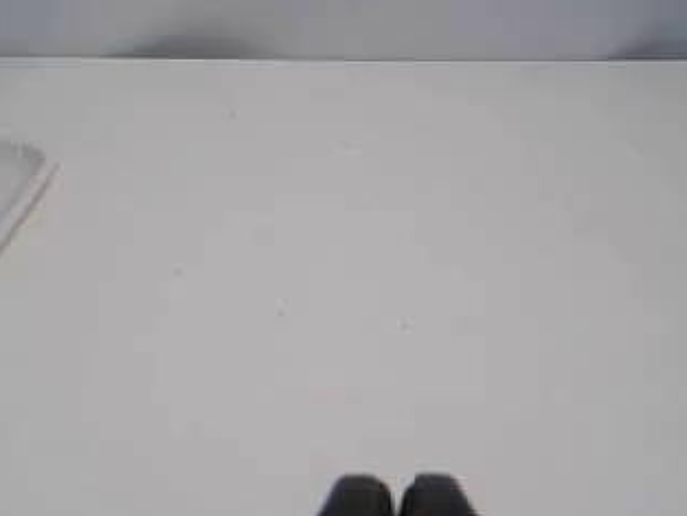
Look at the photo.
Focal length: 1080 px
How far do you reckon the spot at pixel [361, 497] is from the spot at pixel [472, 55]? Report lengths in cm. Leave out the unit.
65.2

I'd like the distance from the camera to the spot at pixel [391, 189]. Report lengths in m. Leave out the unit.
0.570

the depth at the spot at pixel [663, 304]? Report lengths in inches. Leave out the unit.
18.7

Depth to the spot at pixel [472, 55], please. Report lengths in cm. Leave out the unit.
73.5

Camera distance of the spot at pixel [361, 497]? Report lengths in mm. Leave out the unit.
109

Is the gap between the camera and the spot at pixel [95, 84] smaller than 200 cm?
Yes.

